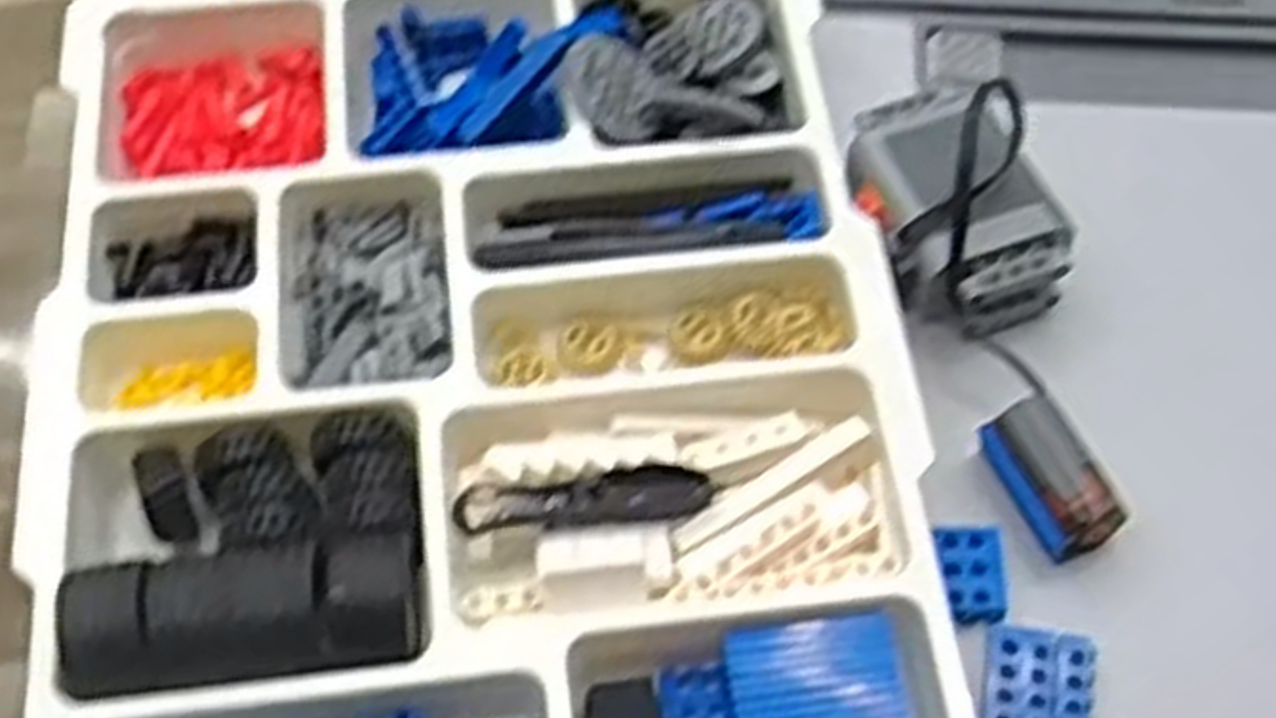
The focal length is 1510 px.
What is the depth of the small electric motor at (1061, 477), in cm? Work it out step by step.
Edges: (1004, 409), (1099, 549)
True size: about 5.3 cm
Size in pixels = sqrt((1099 - 1004)^2 + (549 - 409)^2) = 169 px
Distance = focal length * true size / size in pixels = 1510 * 5.3 / 169 = 47.4 cm
